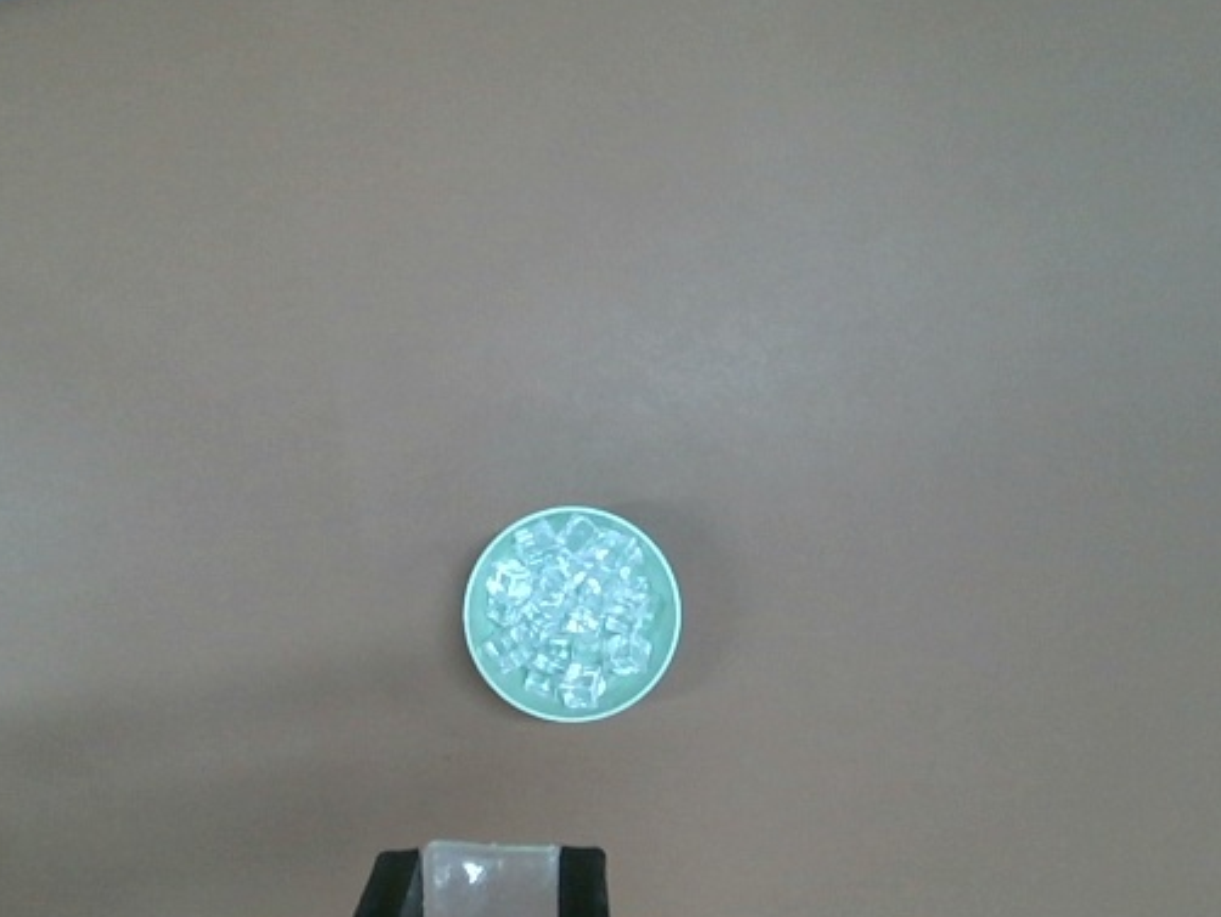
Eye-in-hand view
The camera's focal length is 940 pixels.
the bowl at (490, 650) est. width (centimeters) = 13.6
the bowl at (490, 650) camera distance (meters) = 0.595
